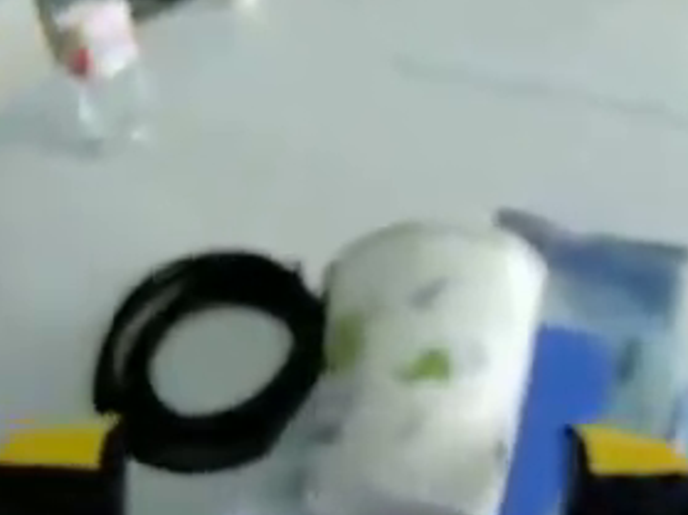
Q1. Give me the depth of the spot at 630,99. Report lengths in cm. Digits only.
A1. 35.0

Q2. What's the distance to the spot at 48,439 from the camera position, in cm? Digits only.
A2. 9.3

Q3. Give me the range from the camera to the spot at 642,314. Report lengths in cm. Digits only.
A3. 19.6

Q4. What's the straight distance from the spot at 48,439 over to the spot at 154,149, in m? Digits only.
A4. 0.317

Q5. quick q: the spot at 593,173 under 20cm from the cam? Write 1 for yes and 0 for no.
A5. 0

